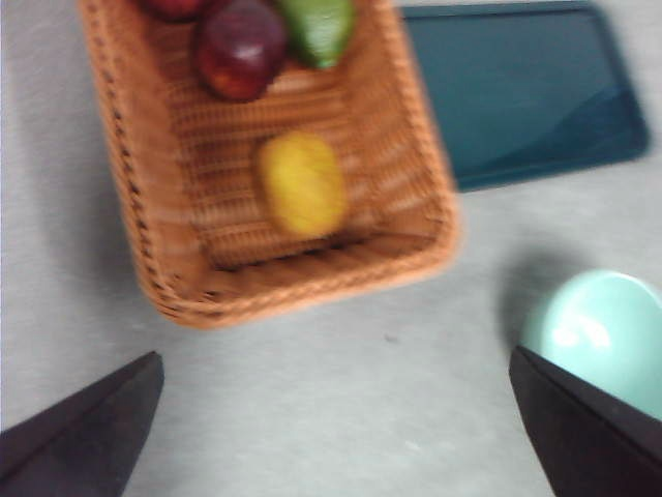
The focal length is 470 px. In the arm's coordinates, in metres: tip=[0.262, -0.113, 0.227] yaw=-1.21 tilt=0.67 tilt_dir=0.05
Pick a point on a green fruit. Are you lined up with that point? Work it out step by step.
Green fruit: pixel (321, 25)
Spot straight below the gripper: (267, 375)
Gap right in the picture: about 0.020 m
Gap up in the picture: about 0.226 m
Picture right, in the arm's axes = (cos(yaw), sin(yaw)) = (cos(-1.21), sin(-1.21)) = (0.353, -0.936)
Picture up, in the arm's axes = (-sin(yaw), cos(yaw)) = (0.936, 0.353)
Move = gap right * picture right + gap up * picture up = 0.020 * (0.353, -0.936) + 0.226 * (0.936, 0.353) = (0.219, 0.061) m
Goal = tip + move = (0.262, -0.113) + (0.219, 0.061) = (0.481, -0.052) m
Length of the move = sqrt(0.219^2 + 0.061^2) = 0.227 m
Lined up (within 0.02 m)? 0.227 >= 0.02, so no
